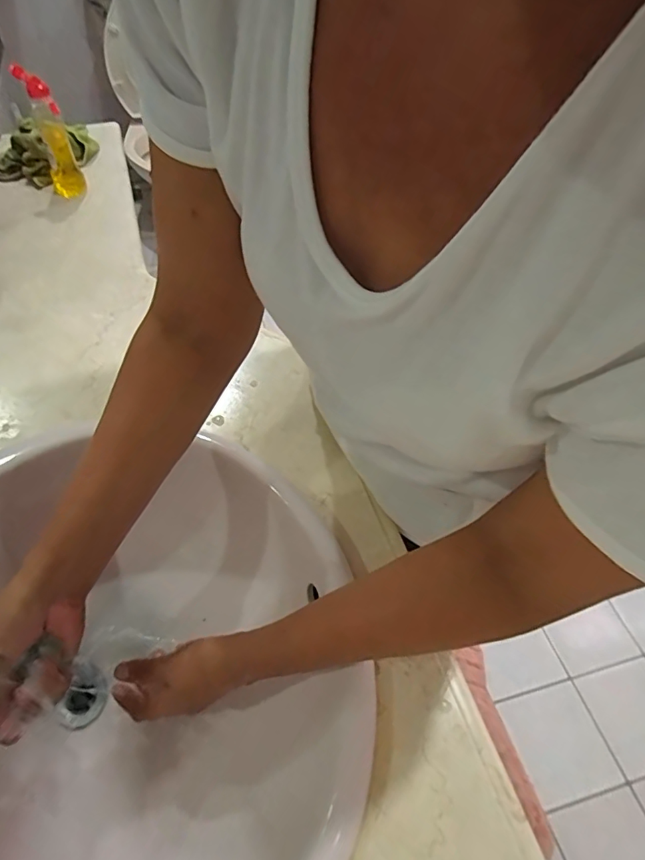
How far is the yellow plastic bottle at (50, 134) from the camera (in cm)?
75.1
